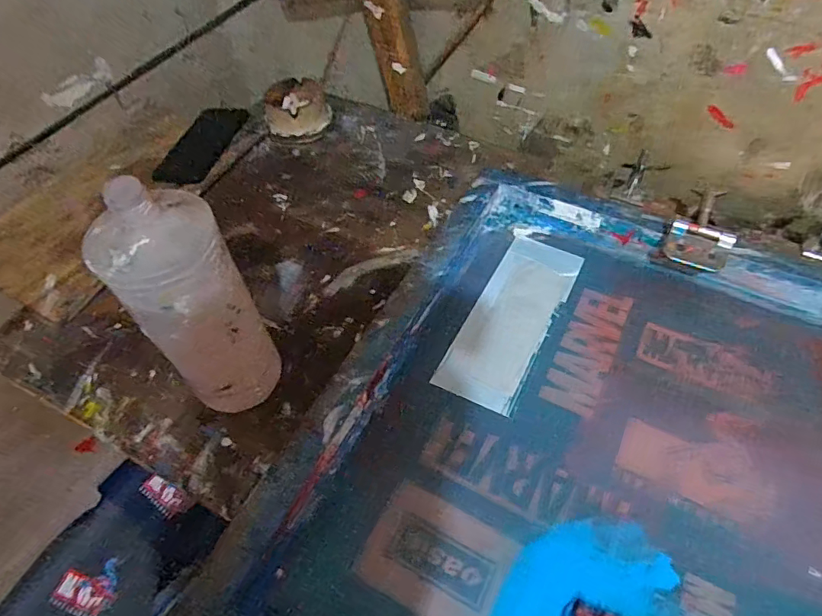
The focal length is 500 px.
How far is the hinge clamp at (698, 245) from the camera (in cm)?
51.2
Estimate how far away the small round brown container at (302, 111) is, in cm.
73.3
